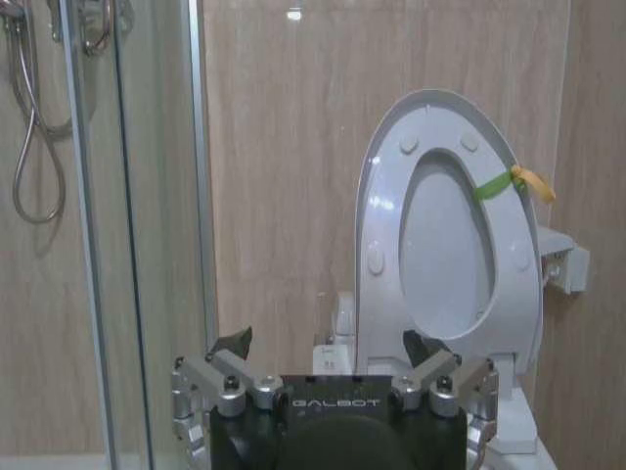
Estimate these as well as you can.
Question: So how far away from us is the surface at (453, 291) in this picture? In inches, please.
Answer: 28.6

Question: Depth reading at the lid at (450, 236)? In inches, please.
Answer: 28.4

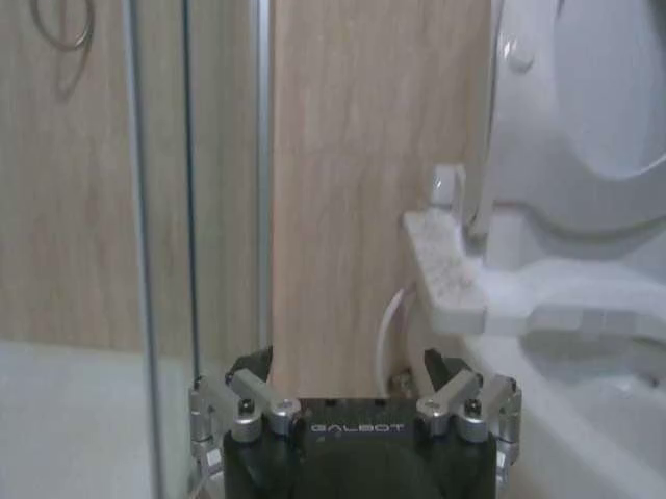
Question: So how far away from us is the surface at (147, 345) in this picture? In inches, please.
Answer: 17.3

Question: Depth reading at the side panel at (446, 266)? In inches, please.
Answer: 18.8

